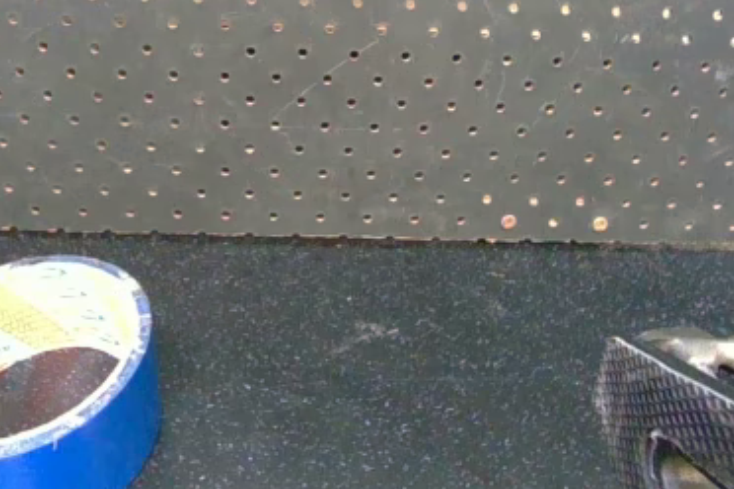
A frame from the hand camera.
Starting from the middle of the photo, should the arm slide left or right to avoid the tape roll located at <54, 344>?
Right

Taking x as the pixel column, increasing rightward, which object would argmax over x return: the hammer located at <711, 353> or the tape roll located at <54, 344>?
The hammer

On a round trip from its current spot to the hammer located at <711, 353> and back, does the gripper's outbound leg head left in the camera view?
No

